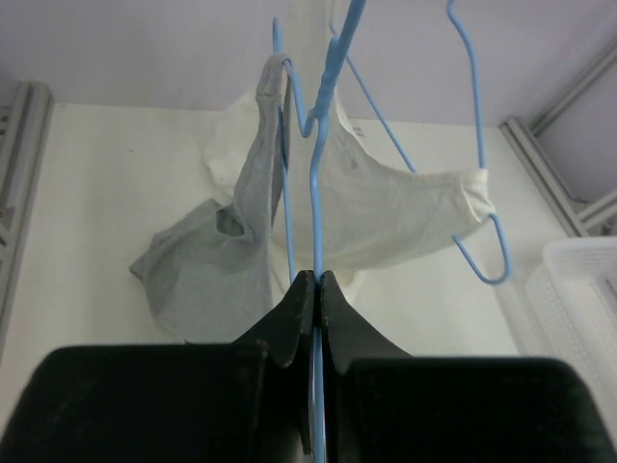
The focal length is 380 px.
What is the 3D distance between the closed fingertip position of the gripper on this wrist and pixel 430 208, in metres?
0.20

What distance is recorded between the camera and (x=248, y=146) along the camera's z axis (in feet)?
1.96

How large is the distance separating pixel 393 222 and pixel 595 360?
16.82 inches

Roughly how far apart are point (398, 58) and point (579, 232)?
52.4 centimetres

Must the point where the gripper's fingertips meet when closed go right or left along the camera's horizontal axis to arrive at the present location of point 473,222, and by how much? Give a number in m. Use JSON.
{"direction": "right", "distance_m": 0.122}

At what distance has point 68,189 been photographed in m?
0.57

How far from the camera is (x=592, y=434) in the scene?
1.15 inches

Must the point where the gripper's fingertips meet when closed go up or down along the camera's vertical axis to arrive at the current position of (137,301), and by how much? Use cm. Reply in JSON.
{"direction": "down", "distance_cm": 7.5}

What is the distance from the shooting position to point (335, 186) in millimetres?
454

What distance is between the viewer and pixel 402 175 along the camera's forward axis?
348mm

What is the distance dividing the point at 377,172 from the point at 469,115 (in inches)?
24.85

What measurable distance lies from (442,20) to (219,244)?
0.54 meters

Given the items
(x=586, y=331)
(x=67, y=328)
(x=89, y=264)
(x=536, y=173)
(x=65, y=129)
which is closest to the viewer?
(x=67, y=328)

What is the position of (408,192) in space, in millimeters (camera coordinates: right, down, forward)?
(86, -36, 342)

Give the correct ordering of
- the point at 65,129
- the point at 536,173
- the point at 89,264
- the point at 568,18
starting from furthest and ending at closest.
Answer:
the point at 536,173 → the point at 568,18 → the point at 65,129 → the point at 89,264

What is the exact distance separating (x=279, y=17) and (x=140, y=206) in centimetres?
36.7

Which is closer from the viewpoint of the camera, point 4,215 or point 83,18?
point 4,215

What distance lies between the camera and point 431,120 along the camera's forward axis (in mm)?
876

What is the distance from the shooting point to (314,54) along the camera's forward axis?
0.43 meters

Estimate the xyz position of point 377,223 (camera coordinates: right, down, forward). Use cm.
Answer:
(6.5, -0.9, 38.6)

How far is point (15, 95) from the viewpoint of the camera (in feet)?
2.00

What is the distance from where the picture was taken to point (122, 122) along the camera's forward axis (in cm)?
65.6

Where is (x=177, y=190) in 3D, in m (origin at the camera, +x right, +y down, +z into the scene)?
(-0.221, -0.068, 0.613)

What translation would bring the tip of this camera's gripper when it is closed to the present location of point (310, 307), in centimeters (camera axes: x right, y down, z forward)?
(-0.2, 0.2, -4.2)

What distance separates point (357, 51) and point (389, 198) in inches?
16.67

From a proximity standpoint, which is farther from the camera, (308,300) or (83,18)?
(83,18)

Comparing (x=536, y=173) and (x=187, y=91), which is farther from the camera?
(x=536, y=173)
